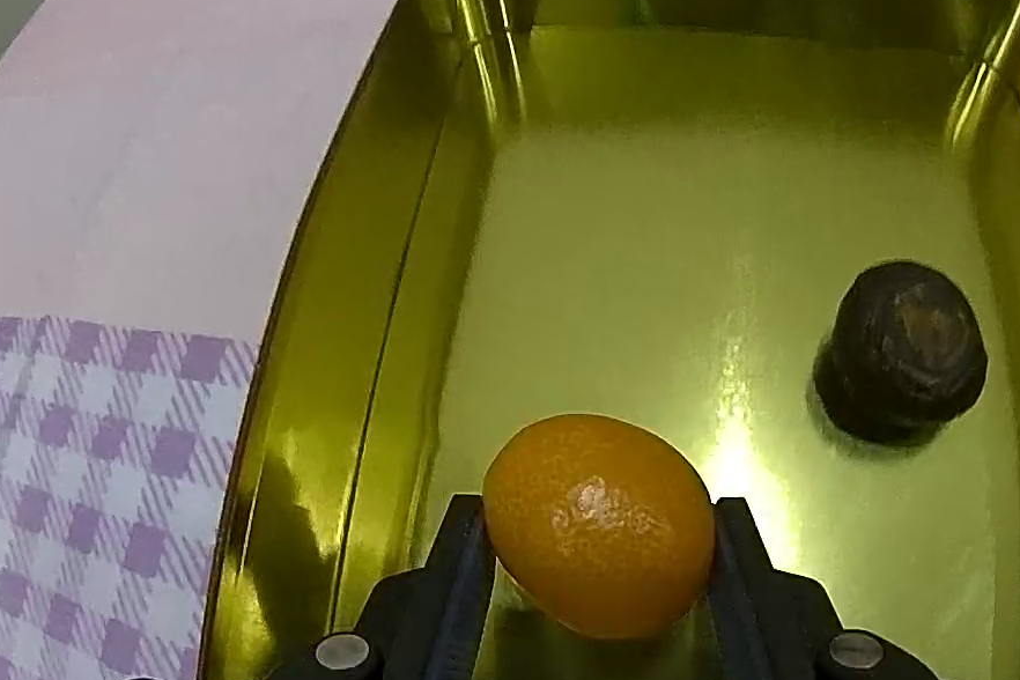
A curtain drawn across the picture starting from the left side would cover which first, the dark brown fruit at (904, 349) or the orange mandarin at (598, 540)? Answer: the orange mandarin
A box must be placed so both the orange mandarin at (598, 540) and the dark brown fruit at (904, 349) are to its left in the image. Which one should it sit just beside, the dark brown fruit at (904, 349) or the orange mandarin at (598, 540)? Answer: the dark brown fruit
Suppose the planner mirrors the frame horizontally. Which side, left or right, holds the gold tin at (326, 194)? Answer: right
